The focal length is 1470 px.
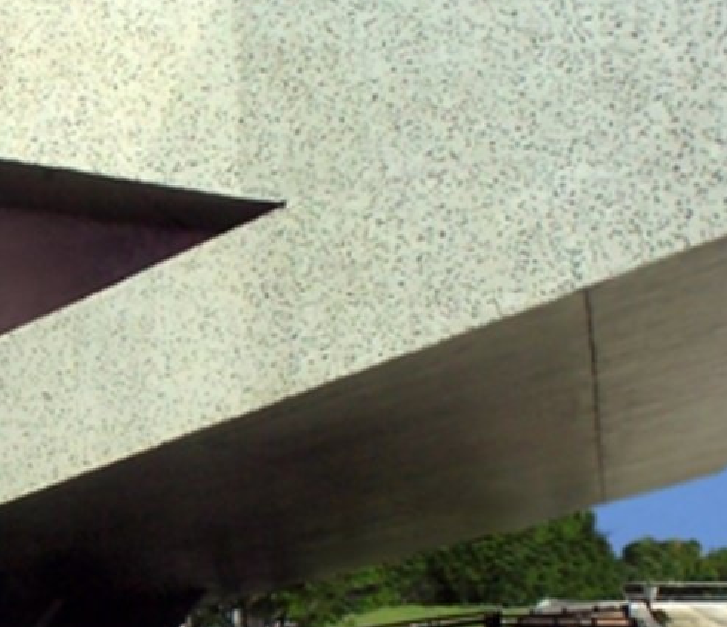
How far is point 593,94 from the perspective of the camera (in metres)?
6.20

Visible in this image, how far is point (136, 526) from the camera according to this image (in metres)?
11.6

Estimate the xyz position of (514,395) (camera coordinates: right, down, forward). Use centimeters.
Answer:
(92, 50, 892)

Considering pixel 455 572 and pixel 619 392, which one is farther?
pixel 455 572

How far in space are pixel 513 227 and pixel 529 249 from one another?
0.40ft

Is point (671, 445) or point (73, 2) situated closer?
point (73, 2)

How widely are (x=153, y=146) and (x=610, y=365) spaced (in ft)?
10.4

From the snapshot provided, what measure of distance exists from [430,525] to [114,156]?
1252 centimetres

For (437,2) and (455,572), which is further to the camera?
(455,572)

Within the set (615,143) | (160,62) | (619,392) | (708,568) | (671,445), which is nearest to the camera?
(615,143)

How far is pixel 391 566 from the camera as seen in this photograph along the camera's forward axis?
157 feet

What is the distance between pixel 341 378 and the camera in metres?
6.48

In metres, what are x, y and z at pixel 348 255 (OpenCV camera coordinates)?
(-0.06, -0.26, 6.58)

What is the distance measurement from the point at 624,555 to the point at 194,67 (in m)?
56.0

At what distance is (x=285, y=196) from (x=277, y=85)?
0.55 metres

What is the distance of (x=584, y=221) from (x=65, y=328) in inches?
98.3

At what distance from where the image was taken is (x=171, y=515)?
1122 centimetres

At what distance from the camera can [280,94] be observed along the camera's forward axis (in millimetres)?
6906

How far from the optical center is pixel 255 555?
692 inches

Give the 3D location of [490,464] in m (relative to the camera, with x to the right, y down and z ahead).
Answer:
(1.15, 1.36, 13.21)

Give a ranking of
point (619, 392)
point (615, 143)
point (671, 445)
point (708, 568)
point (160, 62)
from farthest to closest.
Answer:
1. point (708, 568)
2. point (671, 445)
3. point (619, 392)
4. point (160, 62)
5. point (615, 143)

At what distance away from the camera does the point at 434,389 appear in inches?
306

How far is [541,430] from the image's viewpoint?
11342mm
